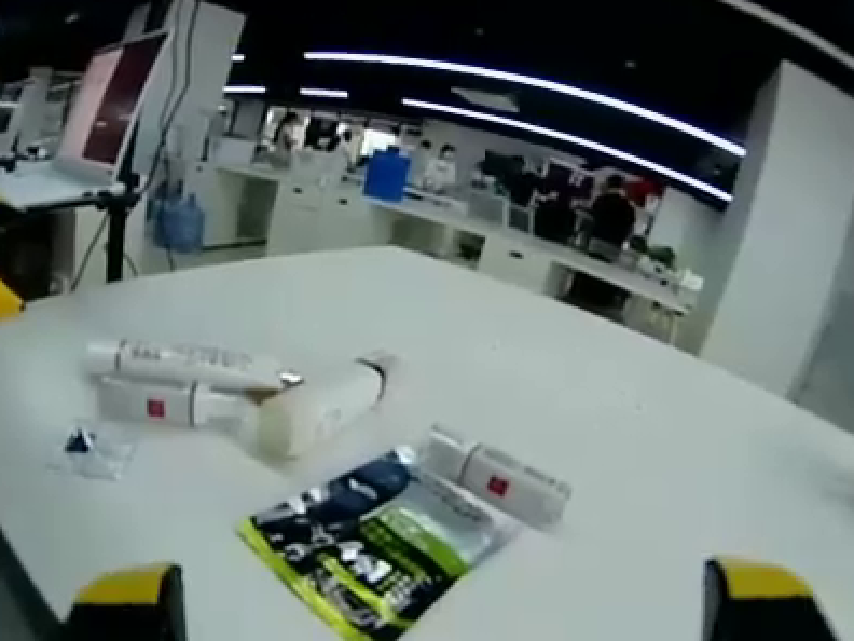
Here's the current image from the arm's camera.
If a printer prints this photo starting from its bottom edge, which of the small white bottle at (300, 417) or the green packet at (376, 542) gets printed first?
the green packet
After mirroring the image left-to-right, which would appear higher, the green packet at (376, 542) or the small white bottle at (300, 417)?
the small white bottle
